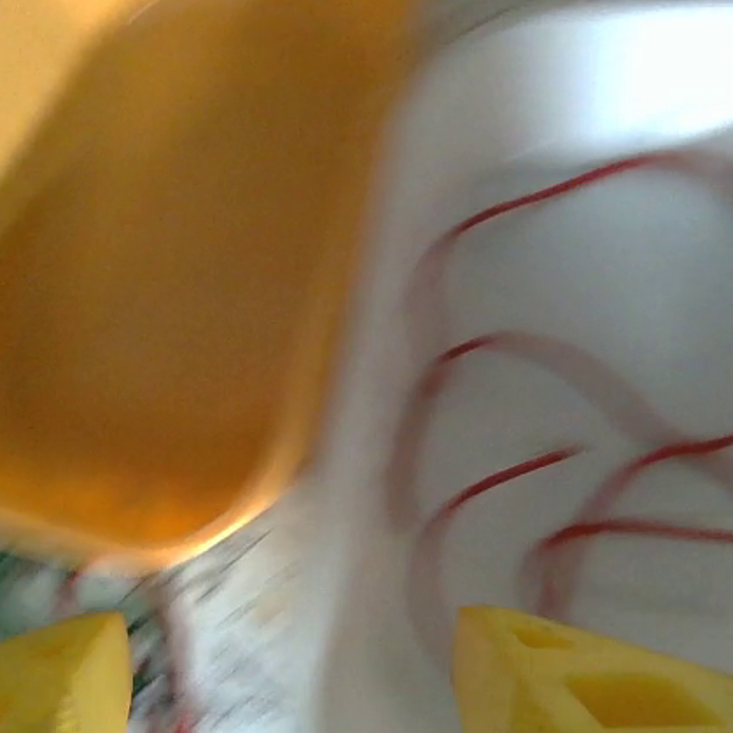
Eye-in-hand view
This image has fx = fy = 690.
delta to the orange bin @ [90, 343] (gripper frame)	3.1 inches to the left, 1.3 inches down and 7.5 inches forward
